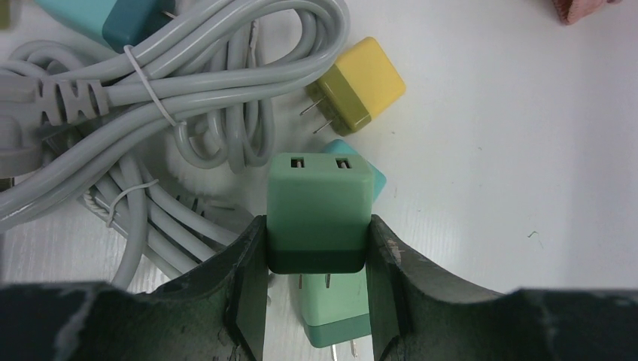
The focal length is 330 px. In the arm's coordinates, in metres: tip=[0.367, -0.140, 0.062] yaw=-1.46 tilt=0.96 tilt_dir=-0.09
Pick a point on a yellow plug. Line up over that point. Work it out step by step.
Yellow plug: pixel (360, 86)
Spot straight below the gripper: (319, 222)
Error right in the image ≈ 0.029 m
Error up in the image ≈ 0.073 m
Image right, in the arm's axes = (cos(yaw), sin(yaw)) = (cos(-1.46), sin(-1.46)) = (0.111, -0.994)
Image up, in the arm's axes = (-sin(yaw), cos(yaw)) = (0.994, 0.111)
Move = error right × image right + error up × image up = 0.029 × (0.111, -0.994) + 0.073 × (0.994, 0.111) = (0.076, -0.021) m
New position = tip + move = (0.367, -0.140) + (0.076, -0.021) = (0.443, -0.161) m
Distance to move = √(0.076² + (-0.021)²) = 0.079 m
Already lined up (within 0.02 m)? 0.079 ≥ 0.02, so no
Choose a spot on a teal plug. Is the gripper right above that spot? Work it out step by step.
Teal plug: pixel (118, 22)
Spot straight below the gripper: (319, 222)
Error right in the image ≈ -0.090 m
Error up in the image ≈ 0.092 m
Image right, in the arm's axes = (cos(yaw), sin(yaw)) = (cos(-1.46), sin(-1.46)) = (0.111, -0.994)
Image up, in the arm's axes = (-sin(yaw), cos(yaw)) = (0.994, 0.111)
Move = error right × image right + error up × image up = -0.090 × (0.111, -0.994) + 0.092 × (0.994, 0.111) = (0.081, 0.100) m
New position = tip + move = (0.367, -0.140) + (0.081, 0.100) = (0.448, -0.040) m
Distance to move = √(0.081² + 0.100²) = 0.129 m
Lined up (within 0.02 m)? 0.129 ≥ 0.02, so no
